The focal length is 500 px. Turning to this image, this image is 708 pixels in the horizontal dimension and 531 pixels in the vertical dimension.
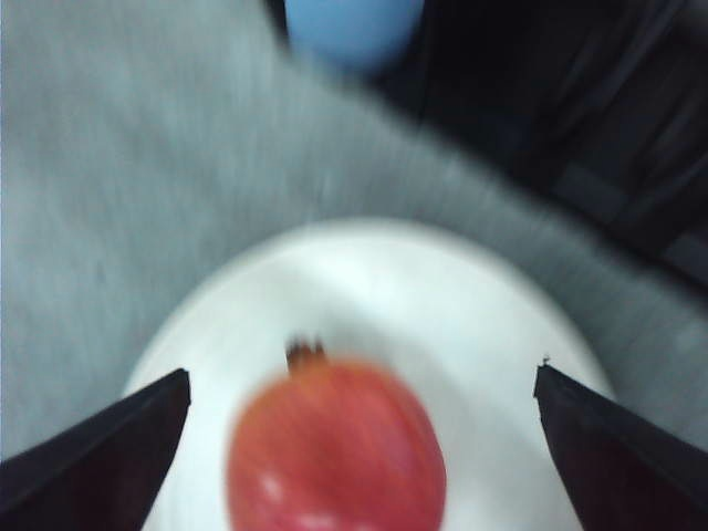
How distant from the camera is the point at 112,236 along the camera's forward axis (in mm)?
267

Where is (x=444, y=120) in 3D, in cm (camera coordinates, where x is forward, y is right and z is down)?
(23.5, 3.8, -6.8)

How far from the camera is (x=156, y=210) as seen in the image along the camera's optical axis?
26.8cm

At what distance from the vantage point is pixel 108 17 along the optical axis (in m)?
0.316

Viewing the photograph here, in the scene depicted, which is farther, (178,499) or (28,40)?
(28,40)

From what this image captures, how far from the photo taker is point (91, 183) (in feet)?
0.916

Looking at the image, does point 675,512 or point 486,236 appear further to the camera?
point 486,236

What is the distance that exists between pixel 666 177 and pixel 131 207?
0.851 feet

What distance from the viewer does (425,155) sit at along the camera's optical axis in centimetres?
25.7

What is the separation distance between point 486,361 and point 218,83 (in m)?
0.213

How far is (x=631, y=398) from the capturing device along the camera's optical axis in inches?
8.24

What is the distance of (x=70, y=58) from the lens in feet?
1.019

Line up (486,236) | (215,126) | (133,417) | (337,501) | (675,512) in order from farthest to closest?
(215,126), (486,236), (337,501), (133,417), (675,512)

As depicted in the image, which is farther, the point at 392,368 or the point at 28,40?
the point at 28,40

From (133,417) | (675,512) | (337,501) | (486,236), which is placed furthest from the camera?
(486,236)

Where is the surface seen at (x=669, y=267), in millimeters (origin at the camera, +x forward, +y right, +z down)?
(206, 125, 1)

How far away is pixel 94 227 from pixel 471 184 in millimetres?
200

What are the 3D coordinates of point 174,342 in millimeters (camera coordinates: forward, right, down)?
(219, -83, 34)

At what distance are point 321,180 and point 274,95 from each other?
0.061 metres

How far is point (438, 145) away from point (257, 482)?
0.173 m

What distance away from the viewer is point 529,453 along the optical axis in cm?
20.5

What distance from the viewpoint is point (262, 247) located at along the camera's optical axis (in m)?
0.254

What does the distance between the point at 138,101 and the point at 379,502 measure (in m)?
0.255
